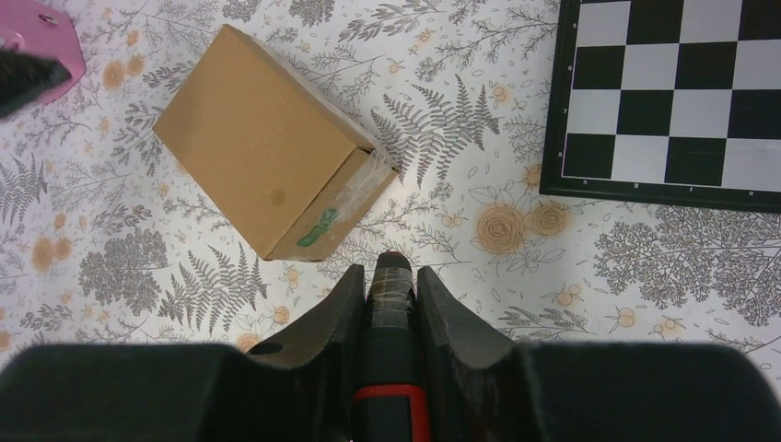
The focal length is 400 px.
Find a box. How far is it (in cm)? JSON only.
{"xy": [288, 166], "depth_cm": 30.9}
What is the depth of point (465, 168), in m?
0.362
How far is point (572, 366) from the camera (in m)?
0.033
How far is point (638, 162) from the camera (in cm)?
30.0
